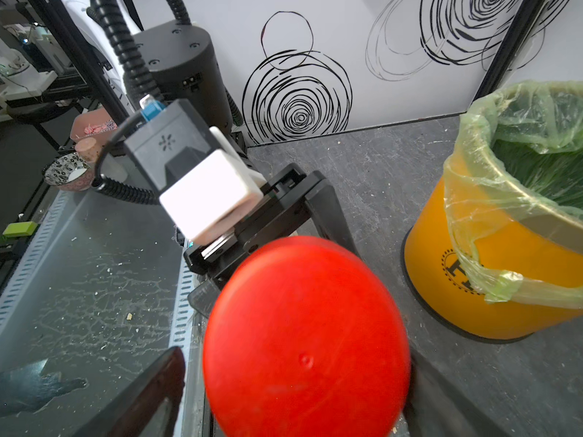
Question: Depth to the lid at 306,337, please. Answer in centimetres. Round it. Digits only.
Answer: 7

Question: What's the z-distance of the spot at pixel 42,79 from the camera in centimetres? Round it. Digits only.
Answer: 96

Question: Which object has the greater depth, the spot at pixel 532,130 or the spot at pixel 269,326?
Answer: spot at pixel 532,130

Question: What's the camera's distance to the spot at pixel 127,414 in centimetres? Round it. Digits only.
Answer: 6

